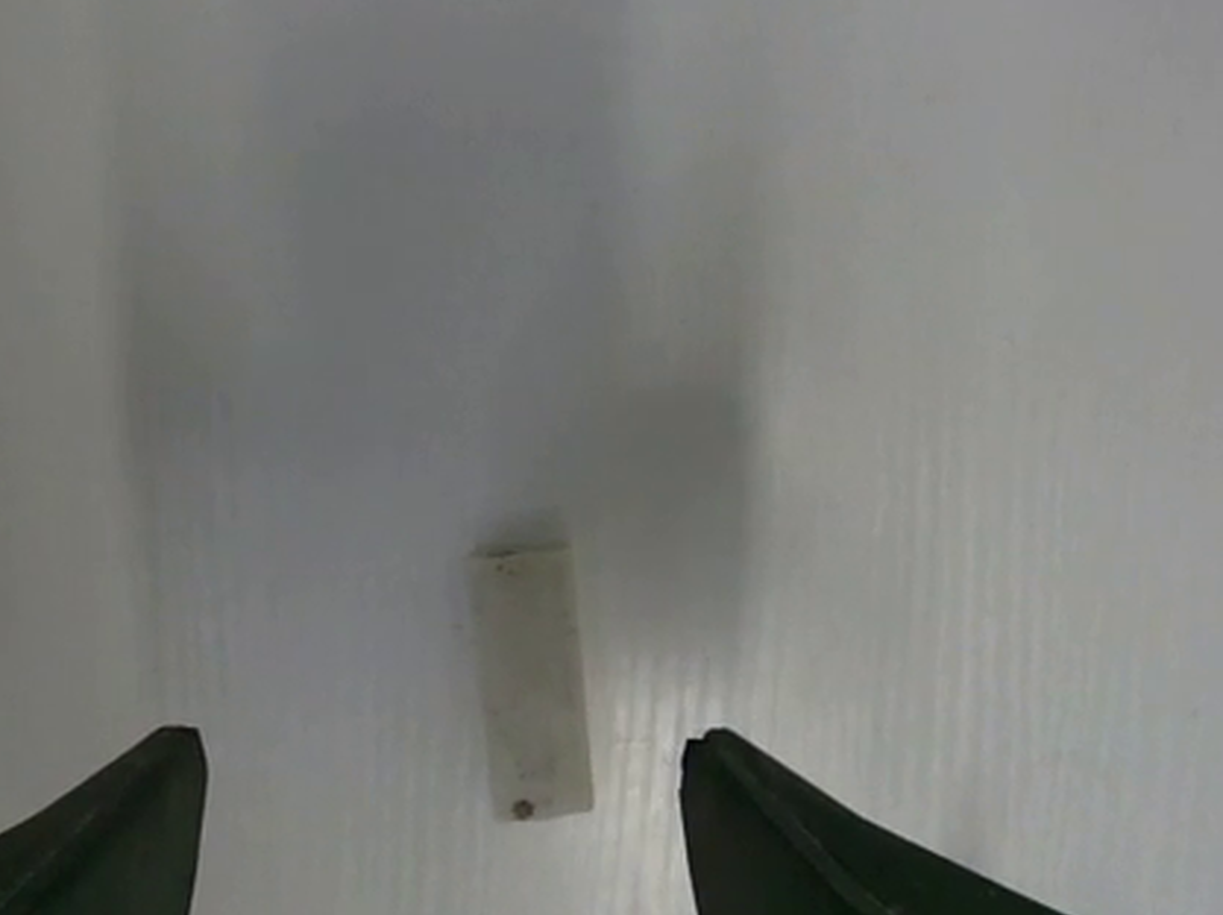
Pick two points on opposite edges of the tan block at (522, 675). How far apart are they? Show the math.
Real size ~ 2.0 cm
Edges: (479, 679), (581, 670)
Size in the image = sqrt((581 - 479)**2 + (679 - 670)**2) = 102 px
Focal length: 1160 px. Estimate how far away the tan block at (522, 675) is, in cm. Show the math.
Distance = focal length * real size / size in the image = 1160 * 2.0 / 102 = 22.7 cm
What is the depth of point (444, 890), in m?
0.245
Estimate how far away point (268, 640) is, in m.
0.238
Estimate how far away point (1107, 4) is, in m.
0.201
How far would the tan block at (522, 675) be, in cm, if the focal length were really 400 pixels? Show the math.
Distance = focal length * real size / size in the image = 400 * 2.0 / 102 = 7.8 cm
